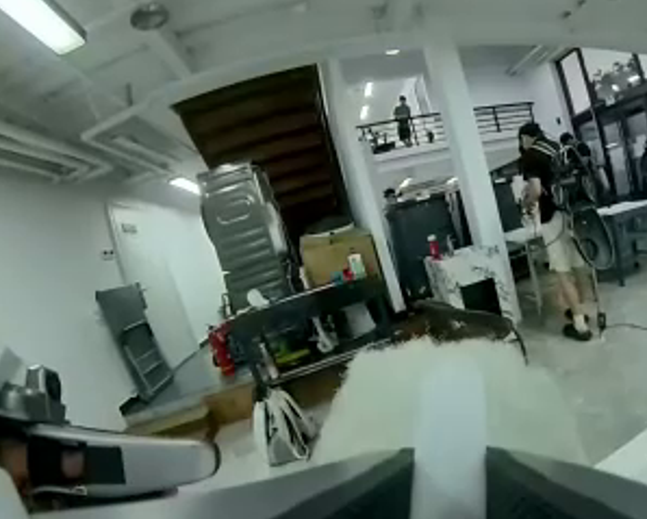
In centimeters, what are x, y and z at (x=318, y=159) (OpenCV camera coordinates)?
(-9.7, -115.9, 392.8)

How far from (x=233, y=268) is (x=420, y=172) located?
22.820 feet

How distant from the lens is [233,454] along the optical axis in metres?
2.127

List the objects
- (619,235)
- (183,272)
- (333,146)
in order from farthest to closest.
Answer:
(183,272) > (333,146) > (619,235)

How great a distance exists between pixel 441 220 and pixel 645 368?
2.053m

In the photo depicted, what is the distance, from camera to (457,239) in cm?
291.3

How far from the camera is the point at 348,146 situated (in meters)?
2.756

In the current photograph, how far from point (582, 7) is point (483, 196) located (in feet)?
7.434

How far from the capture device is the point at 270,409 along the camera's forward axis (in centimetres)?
184.6

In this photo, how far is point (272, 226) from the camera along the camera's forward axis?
2.896 meters

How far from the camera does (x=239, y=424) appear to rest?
2574 mm

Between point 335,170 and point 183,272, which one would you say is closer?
point 335,170

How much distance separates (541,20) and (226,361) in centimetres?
444.9

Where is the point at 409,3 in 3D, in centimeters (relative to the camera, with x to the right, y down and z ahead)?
(48.1, -194.1, 213.1)

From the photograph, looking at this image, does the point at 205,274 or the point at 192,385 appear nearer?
the point at 192,385

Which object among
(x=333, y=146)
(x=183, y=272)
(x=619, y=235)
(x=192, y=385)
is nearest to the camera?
(x=619, y=235)

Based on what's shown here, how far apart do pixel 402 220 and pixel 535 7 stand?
94.82 inches

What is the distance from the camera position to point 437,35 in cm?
246.0

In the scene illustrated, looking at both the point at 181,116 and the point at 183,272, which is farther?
the point at 183,272

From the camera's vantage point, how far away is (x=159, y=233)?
4.867 meters

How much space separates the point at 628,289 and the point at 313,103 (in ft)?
11.546

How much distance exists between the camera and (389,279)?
2739 mm

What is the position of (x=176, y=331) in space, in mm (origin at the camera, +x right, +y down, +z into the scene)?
(-1978, 898, 4489)
